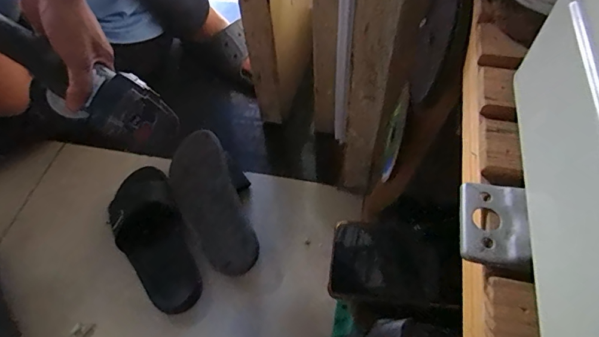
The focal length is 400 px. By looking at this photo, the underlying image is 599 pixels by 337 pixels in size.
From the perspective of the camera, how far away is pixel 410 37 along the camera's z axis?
0.415 meters

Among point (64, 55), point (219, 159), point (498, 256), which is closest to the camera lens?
point (498, 256)

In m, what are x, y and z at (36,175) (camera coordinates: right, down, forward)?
(-0.524, 0.014, 0.804)

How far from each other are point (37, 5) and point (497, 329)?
49.0 cm

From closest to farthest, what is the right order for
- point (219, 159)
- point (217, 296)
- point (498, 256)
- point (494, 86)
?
point (498, 256)
point (494, 86)
point (217, 296)
point (219, 159)

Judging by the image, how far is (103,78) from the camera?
473 millimetres

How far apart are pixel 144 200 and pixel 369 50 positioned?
446 millimetres

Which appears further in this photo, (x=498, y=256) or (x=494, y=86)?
(x=494, y=86)

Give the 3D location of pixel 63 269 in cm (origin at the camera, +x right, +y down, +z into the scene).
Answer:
(-39.8, 17.0, 68.0)

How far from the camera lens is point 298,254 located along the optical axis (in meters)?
0.676

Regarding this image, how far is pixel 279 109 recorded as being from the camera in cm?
76.2

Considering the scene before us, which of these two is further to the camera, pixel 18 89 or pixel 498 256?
pixel 18 89

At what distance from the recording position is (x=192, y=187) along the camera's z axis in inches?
26.87

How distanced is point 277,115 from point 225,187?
0.603 feet

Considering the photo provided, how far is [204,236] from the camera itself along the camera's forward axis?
0.656 meters

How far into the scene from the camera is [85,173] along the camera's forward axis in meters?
0.797

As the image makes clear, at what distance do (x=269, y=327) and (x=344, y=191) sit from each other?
0.264m

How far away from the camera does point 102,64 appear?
1.564ft

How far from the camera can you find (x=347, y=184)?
2.344ft

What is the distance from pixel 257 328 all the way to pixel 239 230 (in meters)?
0.152

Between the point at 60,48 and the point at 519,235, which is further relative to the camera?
the point at 60,48

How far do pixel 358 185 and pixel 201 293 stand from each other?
31.4cm

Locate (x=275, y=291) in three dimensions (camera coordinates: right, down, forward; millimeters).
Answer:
(-38, 197, 646)
